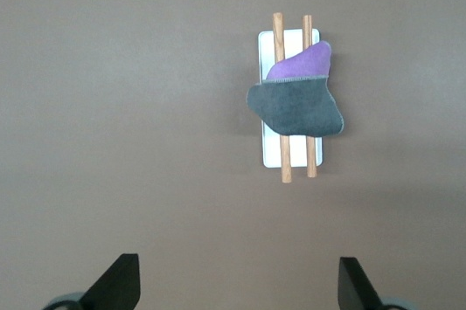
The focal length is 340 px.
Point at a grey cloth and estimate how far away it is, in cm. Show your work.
Position in the image: (296, 105)
Endpoints: (256, 111), (336, 104)
Size in the image = √((336 − 256)² + (111 − 104)²) = 80 px
Real size ≈ 12.2 cm
Depth = focal length × real size / size in the image = 340 × 12.2 / 80 = 51.9 cm
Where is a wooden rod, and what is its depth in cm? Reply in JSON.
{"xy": [277, 17], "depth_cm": 46.8}
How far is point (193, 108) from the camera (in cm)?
62.0
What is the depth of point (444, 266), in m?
0.63
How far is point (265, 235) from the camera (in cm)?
64.3
